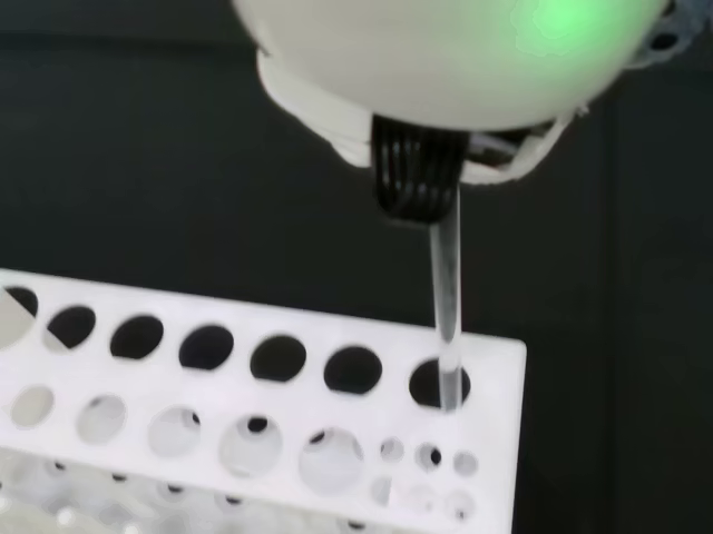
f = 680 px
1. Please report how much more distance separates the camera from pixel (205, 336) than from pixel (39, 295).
83 mm
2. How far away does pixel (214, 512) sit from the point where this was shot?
310 mm
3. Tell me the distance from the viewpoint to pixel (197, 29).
505 mm
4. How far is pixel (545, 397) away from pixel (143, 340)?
212 mm
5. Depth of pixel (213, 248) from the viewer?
396 mm
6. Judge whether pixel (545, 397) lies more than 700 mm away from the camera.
no
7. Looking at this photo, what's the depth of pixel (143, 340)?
371 mm
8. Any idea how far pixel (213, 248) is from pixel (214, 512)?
151 mm
